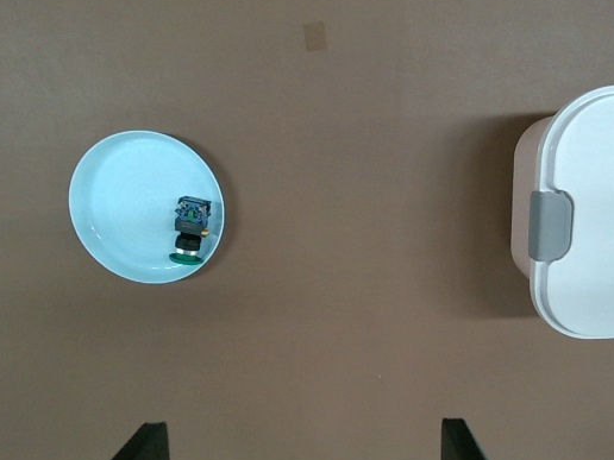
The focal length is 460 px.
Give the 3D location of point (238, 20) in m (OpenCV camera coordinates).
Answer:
(-0.075, -0.232, 0.528)

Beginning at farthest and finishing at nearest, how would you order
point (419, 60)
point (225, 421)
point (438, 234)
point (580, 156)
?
point (225, 421), point (438, 234), point (419, 60), point (580, 156)

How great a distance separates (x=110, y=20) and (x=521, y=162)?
0.477 m

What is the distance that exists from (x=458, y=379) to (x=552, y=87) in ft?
1.266

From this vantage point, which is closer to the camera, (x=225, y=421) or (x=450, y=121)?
(x=450, y=121)

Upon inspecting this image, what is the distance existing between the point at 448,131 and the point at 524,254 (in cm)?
17.3

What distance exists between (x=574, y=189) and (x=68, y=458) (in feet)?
2.414

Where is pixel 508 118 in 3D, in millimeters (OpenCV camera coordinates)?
(236, -131, 530)

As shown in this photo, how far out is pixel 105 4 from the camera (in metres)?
0.534

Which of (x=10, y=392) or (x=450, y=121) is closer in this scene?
(x=450, y=121)

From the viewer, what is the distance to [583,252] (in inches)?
15.74

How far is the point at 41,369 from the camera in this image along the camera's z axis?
0.636 m

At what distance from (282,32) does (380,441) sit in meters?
0.546

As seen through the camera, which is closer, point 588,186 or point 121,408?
point 588,186

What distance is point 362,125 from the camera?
54.3cm

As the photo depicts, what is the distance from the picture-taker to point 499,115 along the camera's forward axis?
1.739 ft

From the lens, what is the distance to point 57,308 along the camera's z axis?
24.25 inches

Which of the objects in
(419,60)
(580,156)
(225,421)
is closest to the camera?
(580,156)

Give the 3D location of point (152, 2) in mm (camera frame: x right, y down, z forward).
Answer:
(-169, -250, 530)

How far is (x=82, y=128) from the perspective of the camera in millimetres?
564

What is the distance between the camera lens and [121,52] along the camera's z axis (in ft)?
1.783

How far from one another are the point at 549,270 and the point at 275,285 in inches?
12.70

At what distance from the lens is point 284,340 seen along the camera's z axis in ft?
1.989
